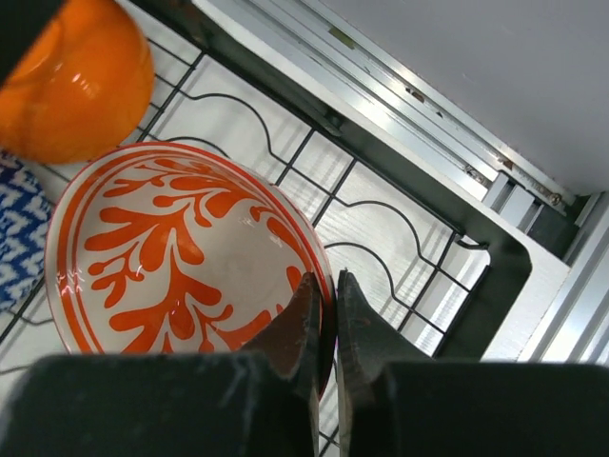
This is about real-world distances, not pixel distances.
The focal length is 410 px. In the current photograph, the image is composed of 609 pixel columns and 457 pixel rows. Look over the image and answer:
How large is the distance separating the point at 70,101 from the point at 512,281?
0.282 meters

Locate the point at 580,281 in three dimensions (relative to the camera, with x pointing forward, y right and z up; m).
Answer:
(0.324, 0.230, -0.044)

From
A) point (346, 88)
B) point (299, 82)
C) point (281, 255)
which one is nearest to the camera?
point (281, 255)

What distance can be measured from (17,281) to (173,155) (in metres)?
0.174

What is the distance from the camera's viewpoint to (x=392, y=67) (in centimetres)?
34.7

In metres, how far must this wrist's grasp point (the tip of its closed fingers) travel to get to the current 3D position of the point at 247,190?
0.045

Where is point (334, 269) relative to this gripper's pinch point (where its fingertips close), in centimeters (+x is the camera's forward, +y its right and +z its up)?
(14.4, 1.2, -1.0)

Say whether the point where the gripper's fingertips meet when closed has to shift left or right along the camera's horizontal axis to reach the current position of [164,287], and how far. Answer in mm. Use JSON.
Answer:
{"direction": "left", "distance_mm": 66}

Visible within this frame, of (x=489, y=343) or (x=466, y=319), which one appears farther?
(x=466, y=319)

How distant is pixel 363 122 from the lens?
0.240 meters

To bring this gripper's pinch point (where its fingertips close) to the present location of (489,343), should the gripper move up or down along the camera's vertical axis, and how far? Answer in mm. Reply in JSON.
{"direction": "down", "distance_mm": 51}

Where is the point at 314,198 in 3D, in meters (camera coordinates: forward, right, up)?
(0.298, 0.008, 0.022)

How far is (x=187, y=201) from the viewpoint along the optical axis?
0.162 m

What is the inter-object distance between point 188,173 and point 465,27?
224 mm

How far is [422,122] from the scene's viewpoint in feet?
1.132

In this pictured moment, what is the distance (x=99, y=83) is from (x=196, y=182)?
12.6 cm

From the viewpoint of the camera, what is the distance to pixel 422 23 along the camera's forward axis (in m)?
0.294

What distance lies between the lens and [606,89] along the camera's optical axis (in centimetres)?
24.4

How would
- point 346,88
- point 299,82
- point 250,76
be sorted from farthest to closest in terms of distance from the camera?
1. point 346,88
2. point 250,76
3. point 299,82

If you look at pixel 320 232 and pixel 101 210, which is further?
pixel 320 232

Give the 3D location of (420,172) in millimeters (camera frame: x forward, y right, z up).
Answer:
(249, 72, 34)

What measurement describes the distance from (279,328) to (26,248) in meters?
0.223

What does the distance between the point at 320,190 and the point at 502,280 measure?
0.140 meters

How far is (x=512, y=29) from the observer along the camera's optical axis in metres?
0.249

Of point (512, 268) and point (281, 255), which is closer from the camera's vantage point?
point (281, 255)

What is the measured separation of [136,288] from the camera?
16.9cm

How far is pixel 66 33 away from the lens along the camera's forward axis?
0.220 metres
